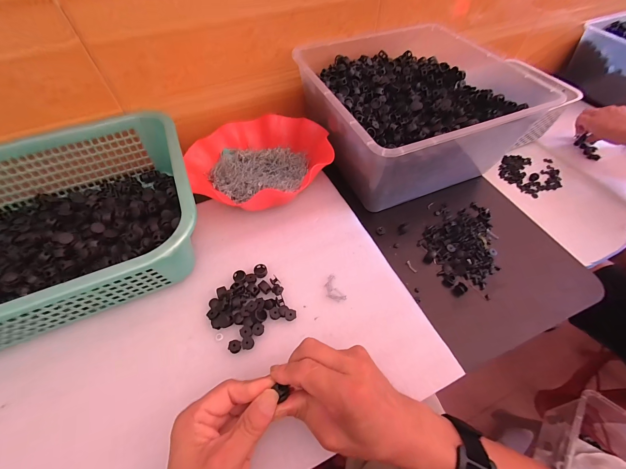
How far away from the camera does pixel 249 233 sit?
40.0 centimetres

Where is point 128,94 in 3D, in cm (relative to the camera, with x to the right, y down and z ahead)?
(-28.1, -21.3, 42.2)

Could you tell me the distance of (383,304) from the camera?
0.34 meters

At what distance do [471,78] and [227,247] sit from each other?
20.10 inches

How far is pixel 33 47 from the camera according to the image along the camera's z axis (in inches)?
13.58

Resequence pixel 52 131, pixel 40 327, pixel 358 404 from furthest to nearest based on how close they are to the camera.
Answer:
pixel 52 131
pixel 40 327
pixel 358 404

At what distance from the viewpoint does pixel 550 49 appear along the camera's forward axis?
0.78m

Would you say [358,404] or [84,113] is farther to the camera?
[84,113]

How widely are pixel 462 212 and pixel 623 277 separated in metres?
0.59

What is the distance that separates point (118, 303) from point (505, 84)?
64.4cm

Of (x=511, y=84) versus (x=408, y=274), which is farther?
(x=511, y=84)

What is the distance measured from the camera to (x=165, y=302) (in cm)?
34.5

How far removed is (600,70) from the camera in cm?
77.3

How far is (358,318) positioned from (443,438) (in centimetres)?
13.5

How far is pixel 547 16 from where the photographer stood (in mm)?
717

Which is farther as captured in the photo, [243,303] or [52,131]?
[52,131]

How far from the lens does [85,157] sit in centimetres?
43.8

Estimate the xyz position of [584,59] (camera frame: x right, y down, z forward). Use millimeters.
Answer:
(776, -501, 791)

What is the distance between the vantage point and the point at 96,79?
0.39 meters

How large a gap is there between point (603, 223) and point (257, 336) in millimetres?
758

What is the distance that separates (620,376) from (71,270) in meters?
1.69

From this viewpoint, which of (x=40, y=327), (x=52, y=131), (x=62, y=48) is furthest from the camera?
(x=52, y=131)

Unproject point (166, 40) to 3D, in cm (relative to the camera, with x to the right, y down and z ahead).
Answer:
(-20.9, -27.6, 39.5)
